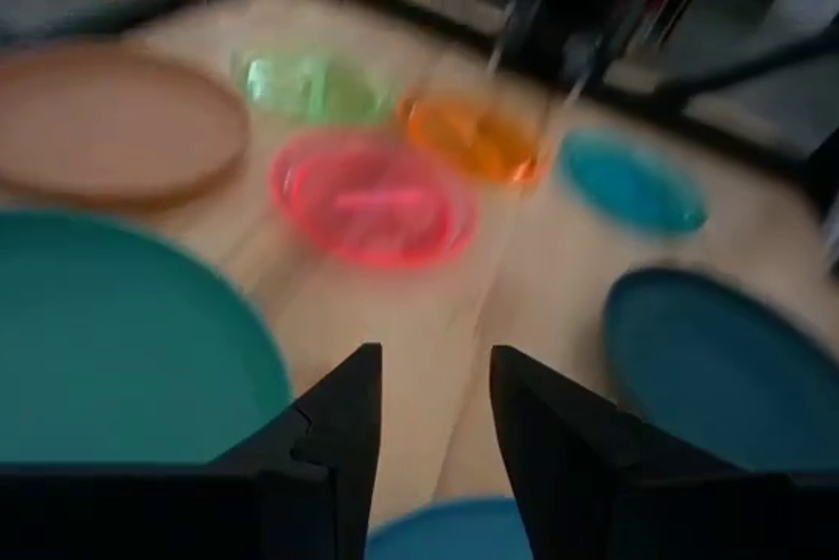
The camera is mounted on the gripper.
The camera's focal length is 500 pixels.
vertical gripper-frame offset to the dark teal plate seen at (737,374)? Answer: 12.9cm down
Looking down from my wrist, is the dark teal plate seen at (737,374) off to my left? Yes or no? Answer: no
Distance from the jaw tips to the dark teal plate seen at (737,374) along the approach axis? Answer: ~22.1cm
